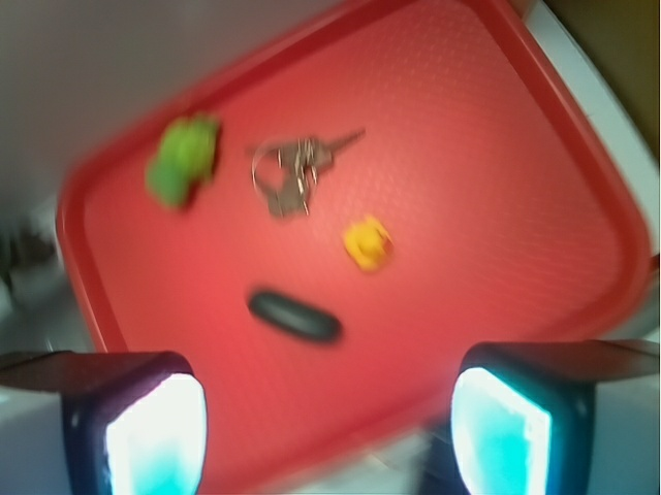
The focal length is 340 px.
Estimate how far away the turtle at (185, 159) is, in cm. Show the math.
Physical size ~ 8.0 cm
Endpoints: (164, 204), (206, 115)
Apparent size = sqrt((206 - 164)**2 + (204 - 115)**2) = 98 px
Distance = focal length * physical size / apparent size = 340 * 8.0 / 98 = 27.8 cm
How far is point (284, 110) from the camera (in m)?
0.265
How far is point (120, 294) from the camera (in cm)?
28.1
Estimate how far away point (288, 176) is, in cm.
26.0
